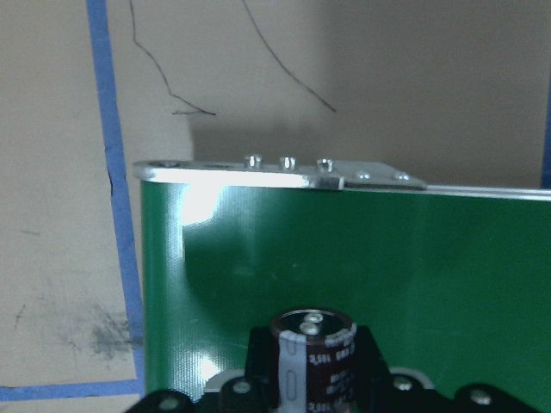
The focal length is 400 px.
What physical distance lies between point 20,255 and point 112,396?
10.4 centimetres

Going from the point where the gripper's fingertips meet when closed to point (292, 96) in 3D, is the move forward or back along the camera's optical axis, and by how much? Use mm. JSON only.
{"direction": "forward", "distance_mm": 56}

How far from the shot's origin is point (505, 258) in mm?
164

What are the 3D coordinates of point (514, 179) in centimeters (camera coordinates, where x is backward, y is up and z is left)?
(-22.6, 1.5, -13.4)

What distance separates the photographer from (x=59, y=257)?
0.761 feet

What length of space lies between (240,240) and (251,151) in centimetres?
7.8

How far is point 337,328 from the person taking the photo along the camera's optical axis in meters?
0.141

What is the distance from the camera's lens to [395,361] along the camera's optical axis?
17.2 cm

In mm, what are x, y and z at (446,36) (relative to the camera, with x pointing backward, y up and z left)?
(-212, 90, -89)

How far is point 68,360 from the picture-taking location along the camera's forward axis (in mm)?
246

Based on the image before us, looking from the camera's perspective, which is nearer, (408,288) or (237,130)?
(408,288)

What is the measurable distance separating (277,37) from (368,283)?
135mm

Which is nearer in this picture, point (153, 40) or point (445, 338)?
point (445, 338)

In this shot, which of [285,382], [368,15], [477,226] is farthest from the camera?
[368,15]

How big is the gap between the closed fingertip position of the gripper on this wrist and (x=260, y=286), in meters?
0.032

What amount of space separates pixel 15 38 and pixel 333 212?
190 millimetres

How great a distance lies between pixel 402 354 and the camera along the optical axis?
0.562 feet

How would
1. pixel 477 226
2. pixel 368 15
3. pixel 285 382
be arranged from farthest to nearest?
pixel 368 15
pixel 477 226
pixel 285 382

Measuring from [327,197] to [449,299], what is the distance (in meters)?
0.069

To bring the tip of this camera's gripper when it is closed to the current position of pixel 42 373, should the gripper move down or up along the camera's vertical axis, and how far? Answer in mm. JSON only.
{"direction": "down", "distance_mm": 46}

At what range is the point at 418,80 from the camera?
21.6 cm

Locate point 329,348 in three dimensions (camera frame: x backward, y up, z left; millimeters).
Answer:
(-131, -47, -16)

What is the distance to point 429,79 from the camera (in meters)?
0.216

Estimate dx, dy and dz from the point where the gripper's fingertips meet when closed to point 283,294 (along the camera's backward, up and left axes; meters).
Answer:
(-0.002, 0.022, 0.010)

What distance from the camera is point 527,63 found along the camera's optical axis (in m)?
0.215

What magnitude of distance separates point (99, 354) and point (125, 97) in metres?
0.155

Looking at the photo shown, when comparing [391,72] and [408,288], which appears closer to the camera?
[408,288]
